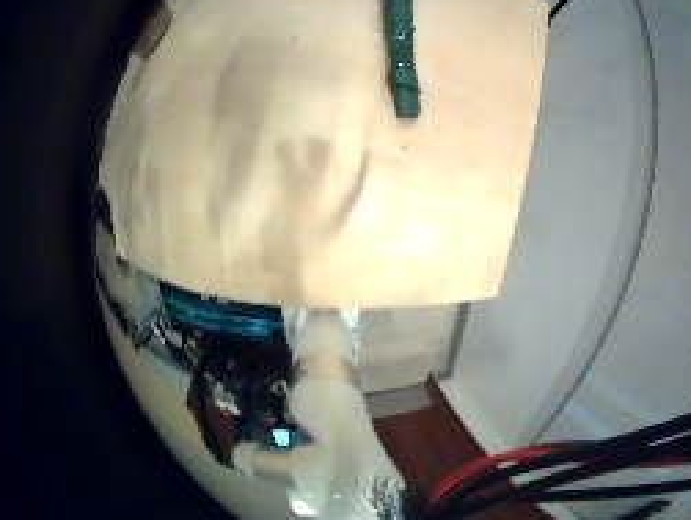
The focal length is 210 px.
How far is pixel (x=312, y=248) from where the picture was taken? -> Around 32.6 centimetres.
Which has more distance from the camera: pixel (x=562, y=328) or pixel (x=474, y=78)? -> Pixel (x=562, y=328).
How far does the camera sit from pixel (x=425, y=158)? -> Around 26.9 centimetres.
camera to pixel (x=524, y=400) distance pls -> Around 71.1 centimetres.
